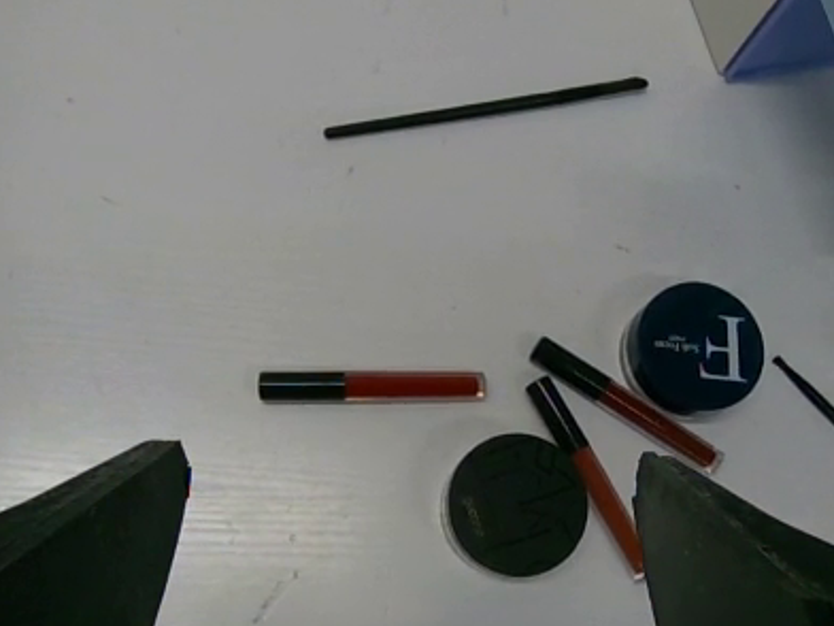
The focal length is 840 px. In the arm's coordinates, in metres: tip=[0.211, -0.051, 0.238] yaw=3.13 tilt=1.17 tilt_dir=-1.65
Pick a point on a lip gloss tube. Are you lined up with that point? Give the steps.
Lip gloss tube: at (562, 365)
Going straight down, the gripper lands at: (347, 554)
Offset right in the image ≈ 0.098 m
Offset up in the image ≈ 0.089 m
Image right, in the arm's axes = (cos(yaw), sin(yaw)) = (cos(3.13), sin(3.13)) = (-1.000, 0.012)
Image up, in the arm's axes = (-sin(yaw), cos(yaw)) = (-0.012, -1.000)
Move = offset right · image right + offset up · image up = 0.098 · (-1.000, 0.012) + 0.089 · (-0.012, -1.000) = (-0.099, -0.088) m
New position = tip + move = (0.211, -0.051) + (-0.099, -0.088) = (0.112, -0.139) m
Length of the move = √((-0.099)² + (-0.088)²) = 0.132 m
Lined up (within 0.02 m)? 0.132 ≥ 0.02, so no
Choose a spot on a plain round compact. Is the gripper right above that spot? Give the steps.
Plain round compact: at (515, 503)
Going straight down, the gripper lands at: (347, 554)
Offset right in the image ≈ 0.070 m
Offset up in the image ≈ 0.021 m
Image right, in the arm's axes = (cos(yaw), sin(yaw)) = (cos(3.13), sin(3.13)) = (-1.000, 0.012)
Image up, in the arm's axes = (-sin(yaw), cos(yaw)) = (-0.012, -1.000)
Move = offset right · image right + offset up · image up = 0.070 · (-1.000, 0.012) + 0.021 · (-0.012, -1.000) = (-0.070, -0.020) m
New position = tip + move = (0.211, -0.051) + (-0.070, -0.020) = (0.141, -0.071) m
Length of the move = √((-0.070)² + (-0.020)²) = 0.073 m
Lined up (within 0.02 m)? 0.073 ≥ 0.02, so no
